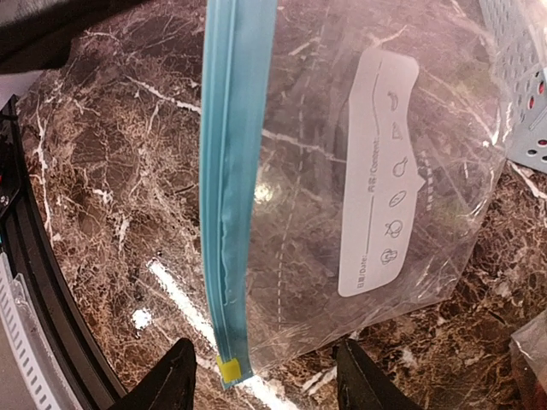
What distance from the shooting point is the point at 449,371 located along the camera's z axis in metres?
0.14

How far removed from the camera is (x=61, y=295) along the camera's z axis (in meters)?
0.22

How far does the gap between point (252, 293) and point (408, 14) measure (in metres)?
0.31

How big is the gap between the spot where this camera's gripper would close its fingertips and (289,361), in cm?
8.6

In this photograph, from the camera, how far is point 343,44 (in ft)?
0.79

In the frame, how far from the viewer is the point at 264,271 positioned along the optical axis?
188mm

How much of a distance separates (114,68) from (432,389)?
45.4 cm

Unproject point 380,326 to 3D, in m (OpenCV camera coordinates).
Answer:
(0.071, 0.074, 0.160)

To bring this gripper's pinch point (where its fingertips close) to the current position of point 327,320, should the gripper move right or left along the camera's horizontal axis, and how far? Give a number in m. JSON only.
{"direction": "right", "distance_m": 0.038}

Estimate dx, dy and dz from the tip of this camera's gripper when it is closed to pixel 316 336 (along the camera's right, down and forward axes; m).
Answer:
(0.031, 0.029, 0.073)

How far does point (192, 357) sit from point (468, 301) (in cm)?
16.7

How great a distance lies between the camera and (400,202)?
0.599 feet

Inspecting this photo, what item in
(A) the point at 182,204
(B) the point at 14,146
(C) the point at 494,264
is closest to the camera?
(C) the point at 494,264

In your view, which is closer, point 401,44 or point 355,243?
point 355,243

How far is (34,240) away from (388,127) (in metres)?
0.36

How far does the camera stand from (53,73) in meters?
0.37

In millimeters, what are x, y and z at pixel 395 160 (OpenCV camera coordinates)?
(92, -32, 193)

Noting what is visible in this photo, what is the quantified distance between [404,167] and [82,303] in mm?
281

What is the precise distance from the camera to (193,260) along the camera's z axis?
202mm

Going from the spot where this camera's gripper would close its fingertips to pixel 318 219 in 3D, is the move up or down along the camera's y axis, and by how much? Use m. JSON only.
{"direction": "up", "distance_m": 0.042}

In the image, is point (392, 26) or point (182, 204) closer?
point (182, 204)

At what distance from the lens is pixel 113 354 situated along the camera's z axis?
0.622ft

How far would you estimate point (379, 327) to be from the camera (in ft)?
0.53

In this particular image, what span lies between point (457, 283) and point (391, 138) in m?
0.11

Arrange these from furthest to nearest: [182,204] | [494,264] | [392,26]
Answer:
[392,26], [182,204], [494,264]

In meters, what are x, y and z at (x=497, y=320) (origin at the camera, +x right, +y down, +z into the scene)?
(0.152, 0.075, 0.140)
